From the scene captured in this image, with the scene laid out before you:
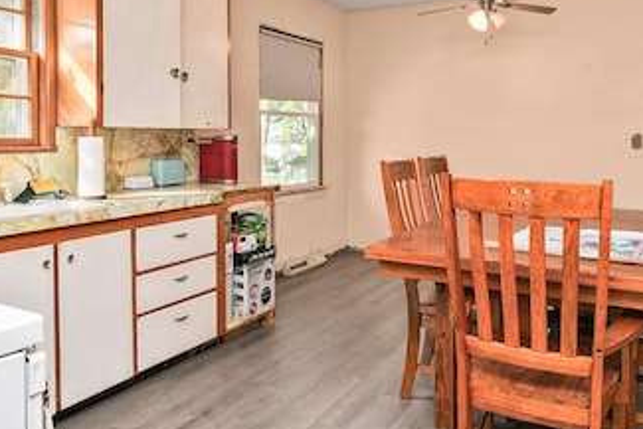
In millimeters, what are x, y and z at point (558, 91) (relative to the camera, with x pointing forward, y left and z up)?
(5482, -1948, 1012)

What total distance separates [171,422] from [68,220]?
3.03 feet

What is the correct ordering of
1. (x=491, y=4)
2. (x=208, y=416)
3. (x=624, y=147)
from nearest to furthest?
(x=208, y=416)
(x=491, y=4)
(x=624, y=147)

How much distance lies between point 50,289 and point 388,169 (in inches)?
59.7

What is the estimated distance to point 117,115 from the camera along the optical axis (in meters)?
3.32

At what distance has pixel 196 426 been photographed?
8.86 ft

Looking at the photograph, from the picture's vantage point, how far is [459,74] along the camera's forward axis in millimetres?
5902

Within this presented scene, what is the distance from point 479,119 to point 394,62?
986 millimetres

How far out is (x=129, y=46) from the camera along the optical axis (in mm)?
3349

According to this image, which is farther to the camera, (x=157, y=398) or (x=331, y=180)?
(x=331, y=180)

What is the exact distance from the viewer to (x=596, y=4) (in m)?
5.27

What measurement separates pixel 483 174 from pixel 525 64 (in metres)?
1.00

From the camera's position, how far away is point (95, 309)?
2826 millimetres

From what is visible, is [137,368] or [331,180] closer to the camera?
[137,368]

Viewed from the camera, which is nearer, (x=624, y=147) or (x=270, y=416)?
(x=270, y=416)

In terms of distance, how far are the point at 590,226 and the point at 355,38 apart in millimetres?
3994

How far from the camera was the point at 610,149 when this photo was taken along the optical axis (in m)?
5.33

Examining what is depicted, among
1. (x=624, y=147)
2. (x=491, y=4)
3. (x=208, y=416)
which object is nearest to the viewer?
(x=208, y=416)

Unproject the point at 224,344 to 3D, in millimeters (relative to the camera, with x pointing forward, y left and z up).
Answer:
(3716, 544, -727)

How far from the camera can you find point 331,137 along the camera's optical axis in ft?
20.6

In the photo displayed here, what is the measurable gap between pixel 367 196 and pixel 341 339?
276 centimetres

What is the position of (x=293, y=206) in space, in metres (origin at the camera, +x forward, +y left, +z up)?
(5.66, 0.24, 0.07)

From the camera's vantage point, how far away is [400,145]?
6264 millimetres
